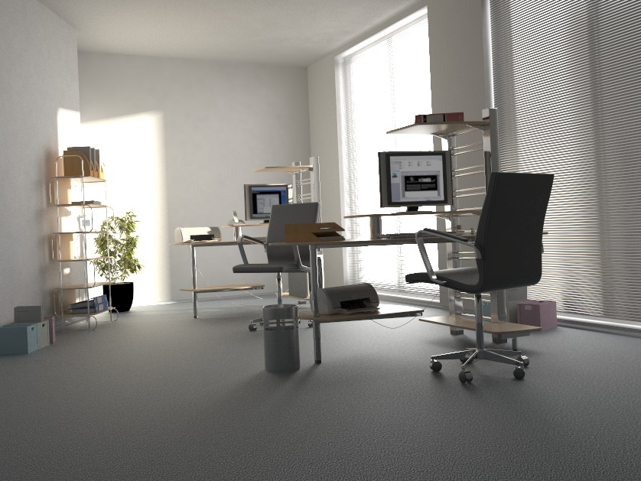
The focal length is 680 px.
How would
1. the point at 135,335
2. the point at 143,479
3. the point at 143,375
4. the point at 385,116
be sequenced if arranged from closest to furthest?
the point at 143,479 → the point at 143,375 → the point at 135,335 → the point at 385,116

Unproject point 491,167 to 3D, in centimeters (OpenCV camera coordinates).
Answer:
(113, -48, 448)

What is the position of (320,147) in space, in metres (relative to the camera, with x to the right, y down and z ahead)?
(0.00, -1.21, 8.78)

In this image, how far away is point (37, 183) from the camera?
597 centimetres

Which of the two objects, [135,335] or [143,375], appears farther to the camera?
[135,335]

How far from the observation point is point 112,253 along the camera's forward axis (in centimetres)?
738

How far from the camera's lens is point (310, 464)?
2.33 meters

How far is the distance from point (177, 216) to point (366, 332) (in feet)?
12.6

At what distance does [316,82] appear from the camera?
28.9ft

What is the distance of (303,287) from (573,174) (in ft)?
9.35

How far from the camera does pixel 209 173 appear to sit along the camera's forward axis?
8455 mm

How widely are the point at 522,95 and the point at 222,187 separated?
4200 mm

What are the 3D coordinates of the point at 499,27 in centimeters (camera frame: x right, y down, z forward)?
(152, -180, 571)

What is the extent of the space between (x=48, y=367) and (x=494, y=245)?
2.89m

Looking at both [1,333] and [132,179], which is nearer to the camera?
[1,333]

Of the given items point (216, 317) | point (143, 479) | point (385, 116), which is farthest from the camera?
point (385, 116)

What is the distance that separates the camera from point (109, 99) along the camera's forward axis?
7.94 metres

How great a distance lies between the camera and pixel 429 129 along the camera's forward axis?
4.63 meters

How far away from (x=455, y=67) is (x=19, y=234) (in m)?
4.06

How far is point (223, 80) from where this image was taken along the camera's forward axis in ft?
28.0

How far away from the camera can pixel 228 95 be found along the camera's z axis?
8.56 metres

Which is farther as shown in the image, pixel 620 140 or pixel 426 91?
pixel 426 91

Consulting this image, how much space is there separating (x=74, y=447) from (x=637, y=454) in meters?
2.05
